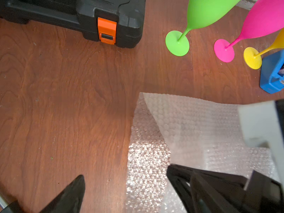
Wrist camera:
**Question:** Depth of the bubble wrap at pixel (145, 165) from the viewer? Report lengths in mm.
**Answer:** 257 millimeters.

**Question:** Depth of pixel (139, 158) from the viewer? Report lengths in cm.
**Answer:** 25.7 centimeters.

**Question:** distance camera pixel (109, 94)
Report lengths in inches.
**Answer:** 10.6 inches.

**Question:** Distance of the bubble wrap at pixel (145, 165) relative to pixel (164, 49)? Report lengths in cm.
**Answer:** 28.0 centimeters.

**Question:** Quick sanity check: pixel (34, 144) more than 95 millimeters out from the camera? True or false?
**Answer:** True.

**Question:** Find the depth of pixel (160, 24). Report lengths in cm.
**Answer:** 34.2 centimeters.

